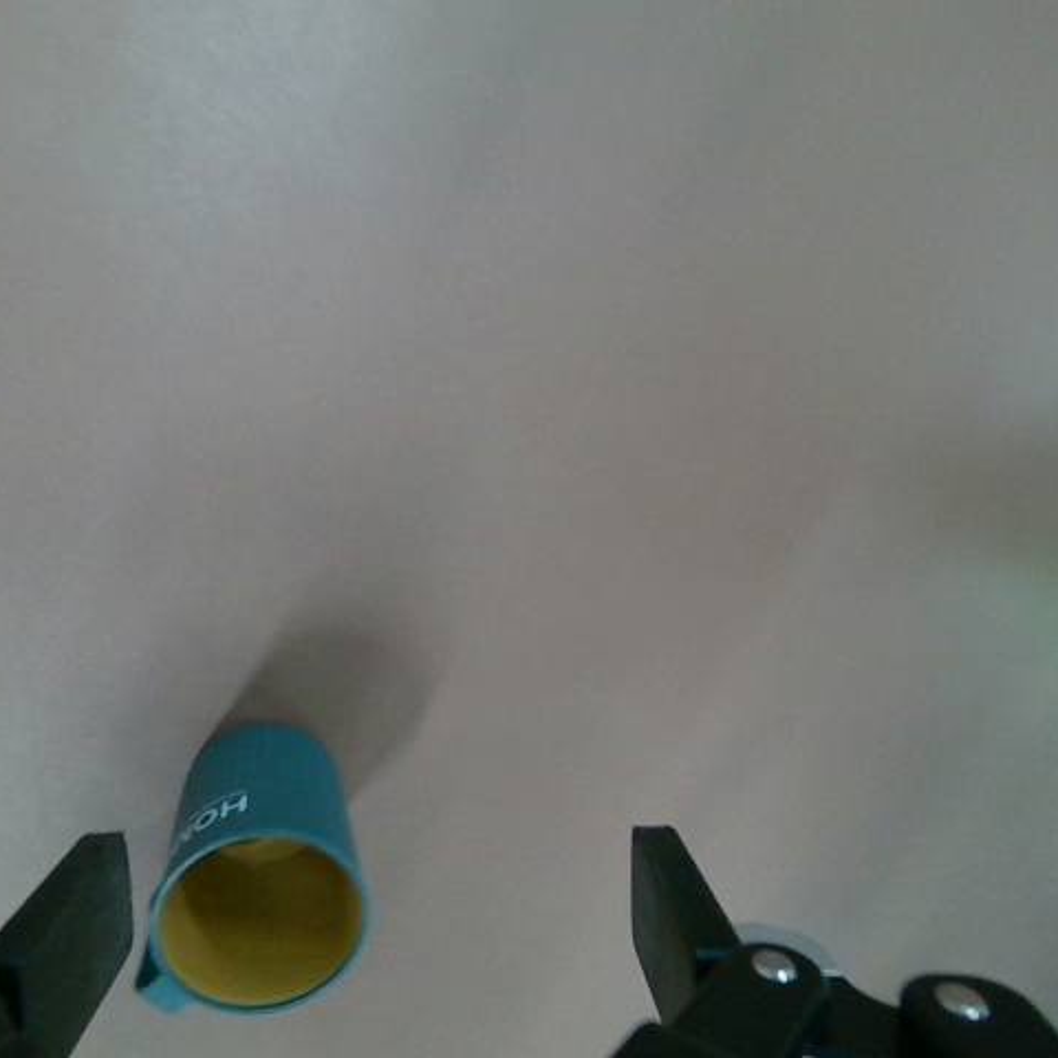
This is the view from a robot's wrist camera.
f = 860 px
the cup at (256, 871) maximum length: 12cm.
